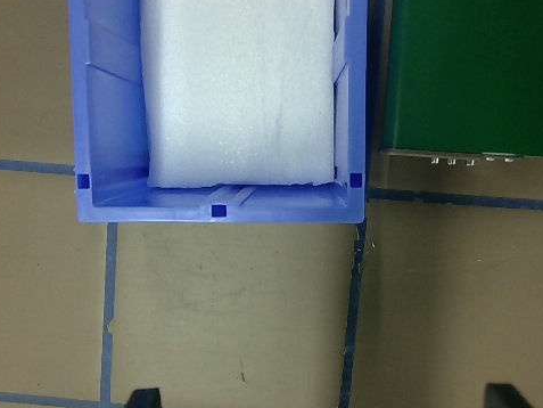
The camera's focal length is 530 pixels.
Which is closest to the camera between pixel (521, 166) and pixel (474, 45)?
Closer: pixel (474, 45)
